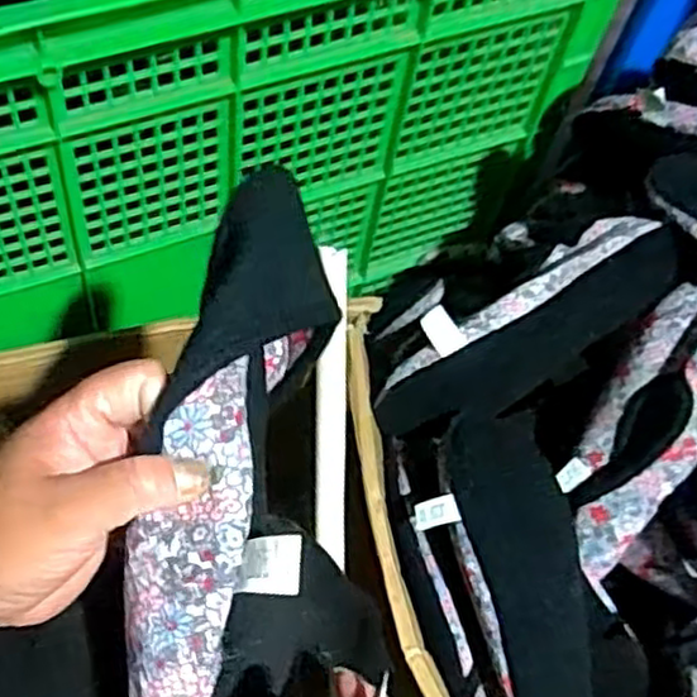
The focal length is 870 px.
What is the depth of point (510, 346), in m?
0.646
